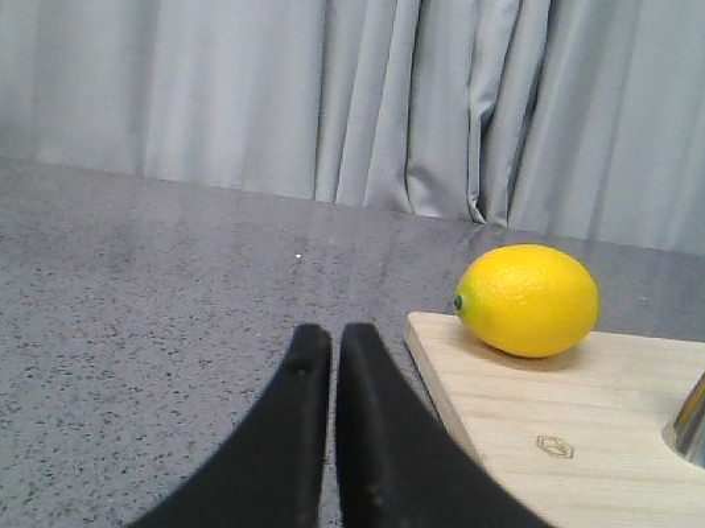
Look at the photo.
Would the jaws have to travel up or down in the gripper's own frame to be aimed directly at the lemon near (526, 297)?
down

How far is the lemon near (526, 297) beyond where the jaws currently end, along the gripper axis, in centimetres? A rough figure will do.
22 centimetres

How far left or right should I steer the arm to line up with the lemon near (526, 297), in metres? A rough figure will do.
0.11 metres right

